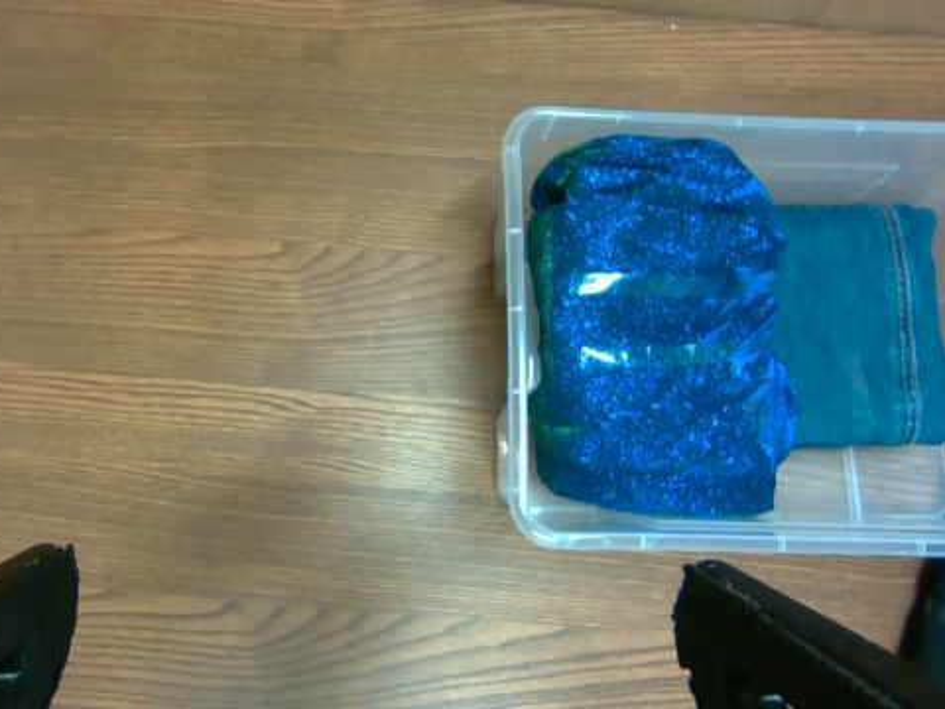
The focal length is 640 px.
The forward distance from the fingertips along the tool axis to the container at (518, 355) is 0.285 m.
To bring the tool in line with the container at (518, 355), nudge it right.
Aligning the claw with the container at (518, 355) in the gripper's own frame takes 0.083 m to the right and 0.101 m down.
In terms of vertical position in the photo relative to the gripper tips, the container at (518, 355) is further up.
